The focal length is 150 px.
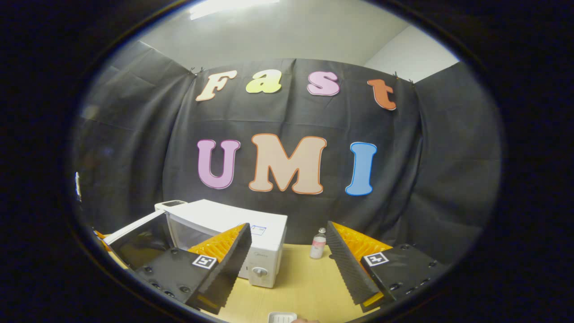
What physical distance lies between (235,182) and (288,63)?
84.1 centimetres

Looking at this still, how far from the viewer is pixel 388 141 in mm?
623

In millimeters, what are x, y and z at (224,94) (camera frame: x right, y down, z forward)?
(-373, -471, 683)

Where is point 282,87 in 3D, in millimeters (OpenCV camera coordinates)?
(-30, -467, 657)

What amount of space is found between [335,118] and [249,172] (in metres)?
0.515

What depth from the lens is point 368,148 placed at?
63.1 centimetres

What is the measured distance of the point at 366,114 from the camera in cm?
62.9

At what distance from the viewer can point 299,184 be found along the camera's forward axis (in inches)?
25.47

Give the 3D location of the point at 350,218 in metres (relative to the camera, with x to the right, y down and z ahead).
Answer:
(0.319, 0.310, 0.638)

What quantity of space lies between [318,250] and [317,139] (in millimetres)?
566

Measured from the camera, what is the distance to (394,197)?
0.622 meters

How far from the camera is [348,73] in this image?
0.635 metres

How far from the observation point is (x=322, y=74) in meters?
0.645

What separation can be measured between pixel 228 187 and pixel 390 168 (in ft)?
2.806

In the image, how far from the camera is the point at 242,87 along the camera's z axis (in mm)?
676

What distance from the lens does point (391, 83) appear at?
60.8 cm

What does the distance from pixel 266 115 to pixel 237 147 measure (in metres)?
0.227

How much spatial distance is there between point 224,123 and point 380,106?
34.40 inches
